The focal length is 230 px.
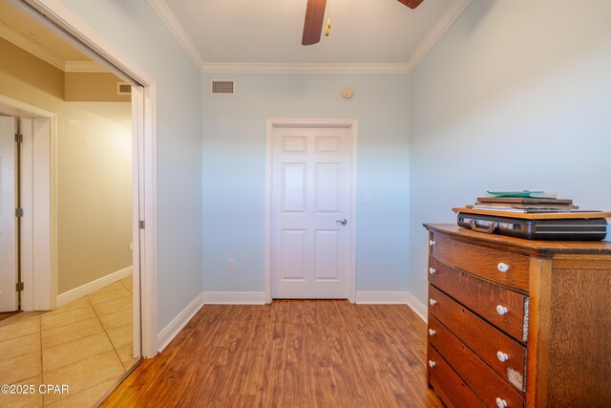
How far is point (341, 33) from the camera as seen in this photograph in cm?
206

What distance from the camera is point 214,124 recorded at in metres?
2.55

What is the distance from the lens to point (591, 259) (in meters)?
0.74

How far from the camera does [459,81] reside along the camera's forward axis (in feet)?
5.76

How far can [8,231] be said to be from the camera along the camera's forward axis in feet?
7.37

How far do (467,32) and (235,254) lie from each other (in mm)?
2859

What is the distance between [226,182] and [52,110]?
1881mm

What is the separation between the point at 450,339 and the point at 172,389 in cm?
166

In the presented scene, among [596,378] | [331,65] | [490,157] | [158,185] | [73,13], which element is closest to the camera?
[596,378]

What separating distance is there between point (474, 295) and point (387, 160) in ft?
5.95

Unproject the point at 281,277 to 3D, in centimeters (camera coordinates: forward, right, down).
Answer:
(268, -28, 86)

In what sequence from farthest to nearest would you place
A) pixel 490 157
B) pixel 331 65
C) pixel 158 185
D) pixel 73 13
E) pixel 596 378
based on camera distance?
pixel 331 65
pixel 158 185
pixel 490 157
pixel 73 13
pixel 596 378

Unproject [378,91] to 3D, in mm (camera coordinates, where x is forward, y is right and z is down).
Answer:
(2568, 819, -1263)

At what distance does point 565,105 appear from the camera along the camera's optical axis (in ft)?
3.44

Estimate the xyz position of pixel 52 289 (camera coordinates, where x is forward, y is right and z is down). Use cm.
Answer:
(237, -261, 88)

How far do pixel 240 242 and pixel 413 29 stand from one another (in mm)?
2671

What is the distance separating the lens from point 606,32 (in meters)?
0.91

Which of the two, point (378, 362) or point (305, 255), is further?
point (305, 255)

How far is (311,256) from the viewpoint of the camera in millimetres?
2691

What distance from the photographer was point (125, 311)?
238 centimetres

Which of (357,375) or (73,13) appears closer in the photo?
(73,13)

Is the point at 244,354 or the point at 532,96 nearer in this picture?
the point at 532,96

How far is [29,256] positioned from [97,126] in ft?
5.19
